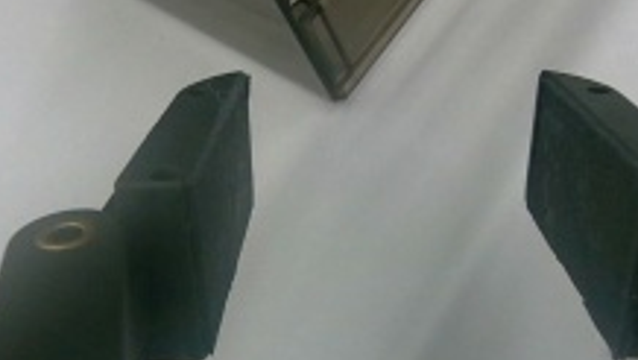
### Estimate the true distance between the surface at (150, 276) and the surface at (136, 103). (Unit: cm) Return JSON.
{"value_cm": 12.9}

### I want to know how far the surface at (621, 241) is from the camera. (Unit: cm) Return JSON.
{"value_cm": 8.0}

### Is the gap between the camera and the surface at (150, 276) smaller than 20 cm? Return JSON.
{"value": true}

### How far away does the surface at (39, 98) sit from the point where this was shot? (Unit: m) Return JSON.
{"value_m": 0.215}

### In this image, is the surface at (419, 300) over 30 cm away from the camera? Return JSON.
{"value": false}

